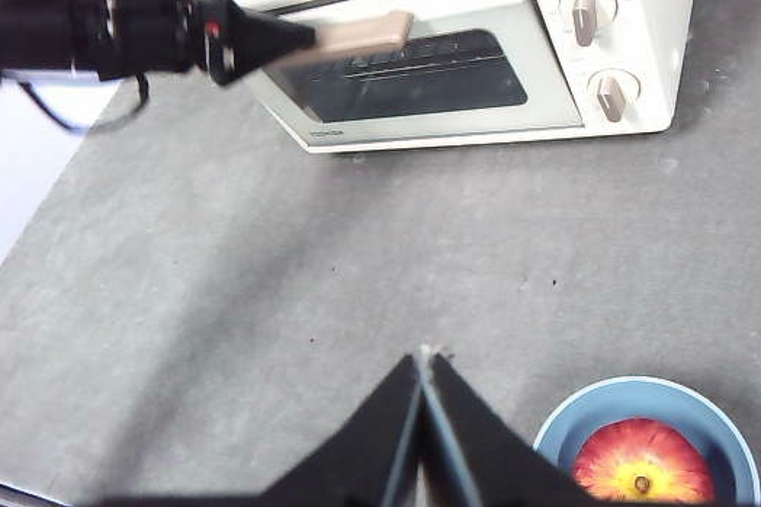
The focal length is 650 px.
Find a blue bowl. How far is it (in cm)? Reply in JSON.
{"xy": [619, 398], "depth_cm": 39.1}
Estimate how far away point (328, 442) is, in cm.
9.2
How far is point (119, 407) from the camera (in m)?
0.633
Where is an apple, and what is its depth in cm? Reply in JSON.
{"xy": [635, 459], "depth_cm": 34.7}
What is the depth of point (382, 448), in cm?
9.0
